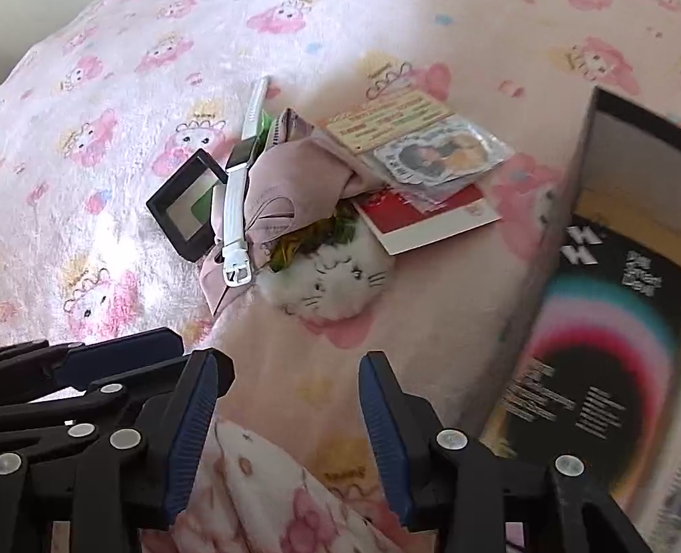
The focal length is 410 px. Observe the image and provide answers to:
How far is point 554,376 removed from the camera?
0.188 m

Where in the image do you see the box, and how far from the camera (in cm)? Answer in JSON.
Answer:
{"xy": [600, 112], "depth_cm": 19.5}

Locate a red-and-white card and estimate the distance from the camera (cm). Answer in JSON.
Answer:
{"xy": [433, 215], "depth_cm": 26.4}

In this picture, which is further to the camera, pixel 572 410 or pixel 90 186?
pixel 90 186

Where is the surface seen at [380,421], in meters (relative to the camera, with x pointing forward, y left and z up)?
(0.098, -0.011, -0.036)

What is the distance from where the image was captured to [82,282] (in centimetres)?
30.8

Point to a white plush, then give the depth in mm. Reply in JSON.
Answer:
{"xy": [333, 282], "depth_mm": 251}

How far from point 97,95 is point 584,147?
1.752ft

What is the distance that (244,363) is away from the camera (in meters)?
0.259

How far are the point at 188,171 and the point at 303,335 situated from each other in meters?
0.169

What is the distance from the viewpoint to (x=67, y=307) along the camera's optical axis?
11.76 inches

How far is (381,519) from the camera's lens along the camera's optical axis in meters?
0.213

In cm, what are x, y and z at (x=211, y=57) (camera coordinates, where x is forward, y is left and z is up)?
(41.3, 14.5, 25.7)

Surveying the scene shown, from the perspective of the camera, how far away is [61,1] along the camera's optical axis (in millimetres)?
1283

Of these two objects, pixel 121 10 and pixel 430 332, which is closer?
pixel 430 332

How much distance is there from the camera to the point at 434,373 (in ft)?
0.776

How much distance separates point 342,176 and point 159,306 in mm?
169

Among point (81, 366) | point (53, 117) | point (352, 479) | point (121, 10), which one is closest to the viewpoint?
point (81, 366)

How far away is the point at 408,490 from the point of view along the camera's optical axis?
0.071m

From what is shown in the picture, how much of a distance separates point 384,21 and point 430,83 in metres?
0.105

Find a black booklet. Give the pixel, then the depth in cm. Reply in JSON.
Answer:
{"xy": [593, 359], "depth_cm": 18.6}
